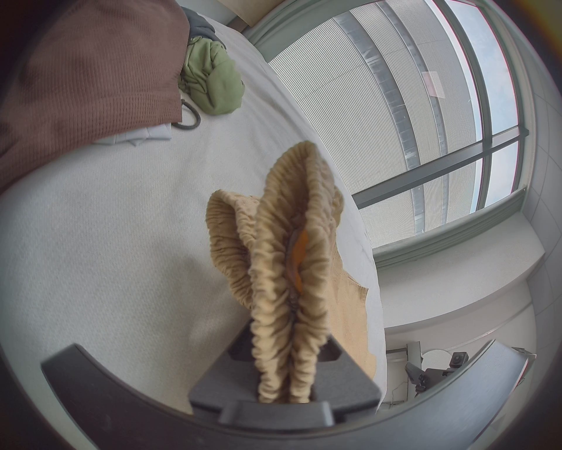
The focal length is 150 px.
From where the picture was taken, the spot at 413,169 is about 107.2 centimeters away.
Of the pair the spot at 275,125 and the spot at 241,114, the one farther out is the spot at 275,125.
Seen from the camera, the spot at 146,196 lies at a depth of 7.7 centimeters.
